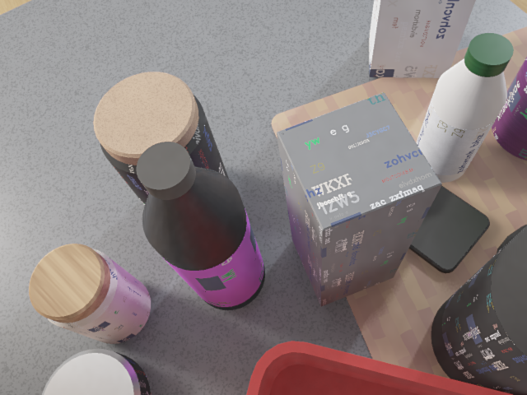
Camera-to-bottle @ (465, 106) range?
35.8 centimeters
Not the pixel distance, the real one: how far is the jar @ (89, 295) from the bottle @ (465, 106)?
31.6 centimeters
Less than 50 centimeters between the lens and the jar @ (89, 295)?
yes
